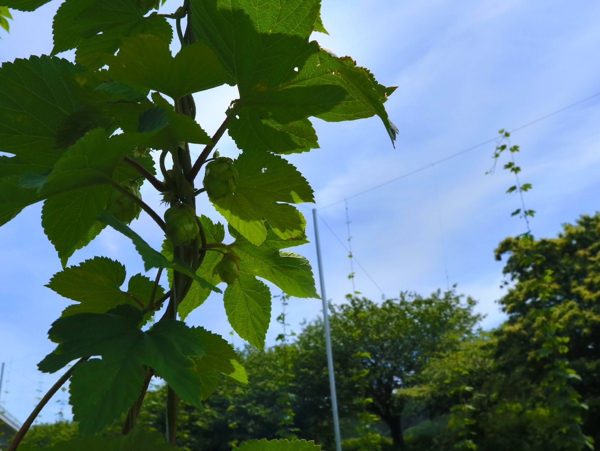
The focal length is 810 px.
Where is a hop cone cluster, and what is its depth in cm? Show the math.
Pixel: (220, 177)
Endpoints: (215, 198), (225, 156)
Size in the image = √((225 - 215)² + (198 - 156)²) = 43 px
Real size ≈ 3.3 cm
Distance from the camera = focal length × real size / size in the image = 810 × 3.3 / 43 = 62.2 cm
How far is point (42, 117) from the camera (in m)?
0.618
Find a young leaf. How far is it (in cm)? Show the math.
Pixel: (165, 67)
Endpoints: (108, 59), (230, 77)
Size in the image = √((230 - 108)² + (77 - 59)²) = 123 px
Real size ≈ 8.6 cm
Distance from the camera = focal length × real size / size in the image = 810 × 8.6 / 123 = 56.6 cm
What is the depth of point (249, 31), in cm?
61.5
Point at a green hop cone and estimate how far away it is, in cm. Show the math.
Pixel: (181, 224)
Endpoints: (177, 203), (185, 244)
Size in the image = √((185 - 177)² + (244 - 203)²) = 42 px
Real size ≈ 2.9 cm
Distance from the camera = focal length × real size / size in the image = 810 × 2.9 / 42 = 55.9 cm
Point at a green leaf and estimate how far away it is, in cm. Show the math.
Pixel: (121, 361)
Endpoints: (38, 366), (204, 353)
Size in the image = √((204 - 38)² + (366 - 353)²) = 167 px
Real size ≈ 10.6 cm
Distance from the camera = focal length × real size / size in the image = 810 × 10.6 / 167 = 51.4 cm
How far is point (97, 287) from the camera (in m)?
0.674
